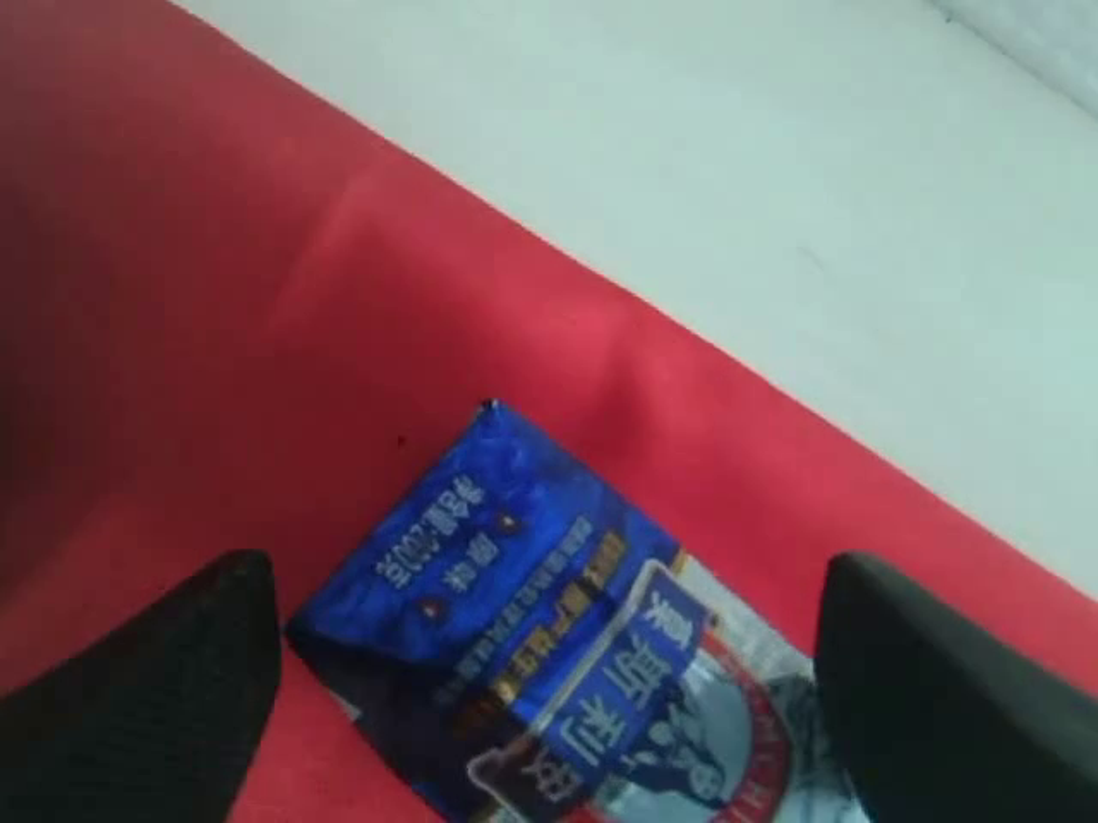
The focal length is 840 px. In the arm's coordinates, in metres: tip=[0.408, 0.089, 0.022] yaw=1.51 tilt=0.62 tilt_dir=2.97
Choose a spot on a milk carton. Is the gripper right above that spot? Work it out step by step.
Milk carton: at (549, 635)
Where the gripper would land: (556, 615)
Error right in the picture ≈ -0.002 m
Error up in the picture ≈ -0.002 m
Picture right, in the arm's axes = (cos(yaw), sin(yaw)) = (cos(1.51), sin(1.51)) = (0.061, 0.998)
Picture up, in the arm's axes = (-sin(yaw), cos(yaw)) = (-0.998, 0.061)
Move = error right × picture right + error up × picture up = -0.002 × (0.061, 0.998) + (-0.002) × (-0.998, 0.061) = (0.002, -0.002) m
Goal = tip + move = (0.408, 0.089) + (0.002, -0.002) = (0.410, 0.087) m
Distance to move = √(0.002² + (-0.002)²) = 0.003 m
Lined up (within 0.02 m)? 0.003 < 0.02, so yes
